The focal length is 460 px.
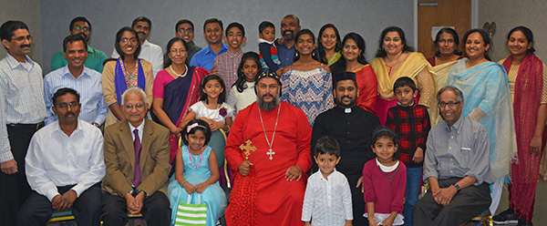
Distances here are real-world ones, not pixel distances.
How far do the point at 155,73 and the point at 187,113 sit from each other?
36.1 inches

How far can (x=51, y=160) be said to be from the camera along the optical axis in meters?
3.87

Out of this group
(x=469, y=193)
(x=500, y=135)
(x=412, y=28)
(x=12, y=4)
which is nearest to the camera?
(x=469, y=193)

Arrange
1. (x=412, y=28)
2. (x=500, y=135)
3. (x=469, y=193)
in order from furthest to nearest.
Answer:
(x=412, y=28), (x=500, y=135), (x=469, y=193)

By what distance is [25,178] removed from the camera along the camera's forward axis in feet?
13.4

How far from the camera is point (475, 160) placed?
3.78 m

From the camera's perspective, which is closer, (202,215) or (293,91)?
(202,215)

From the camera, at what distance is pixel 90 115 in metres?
4.44

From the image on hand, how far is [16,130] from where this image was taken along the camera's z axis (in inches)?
158

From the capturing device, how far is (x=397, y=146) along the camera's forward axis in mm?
3707

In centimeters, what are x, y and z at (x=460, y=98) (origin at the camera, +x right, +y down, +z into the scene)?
(157, -12, 384)

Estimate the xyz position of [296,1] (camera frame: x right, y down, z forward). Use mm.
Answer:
(419, -2012, 8266)

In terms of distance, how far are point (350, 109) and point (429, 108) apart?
3.51 feet

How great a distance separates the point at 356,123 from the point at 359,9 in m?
4.81

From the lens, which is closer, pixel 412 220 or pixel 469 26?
pixel 412 220

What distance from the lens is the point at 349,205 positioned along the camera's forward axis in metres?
3.62

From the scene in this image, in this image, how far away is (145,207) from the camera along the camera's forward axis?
3760 mm

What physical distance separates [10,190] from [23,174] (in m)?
0.17

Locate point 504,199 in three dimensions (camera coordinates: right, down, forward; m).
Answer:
(2.81, 1.05, 5.59)

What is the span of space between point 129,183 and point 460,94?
2910mm

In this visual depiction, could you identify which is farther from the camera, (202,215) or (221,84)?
(221,84)

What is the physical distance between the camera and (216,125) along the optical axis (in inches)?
174

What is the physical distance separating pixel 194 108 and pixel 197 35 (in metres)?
3.91
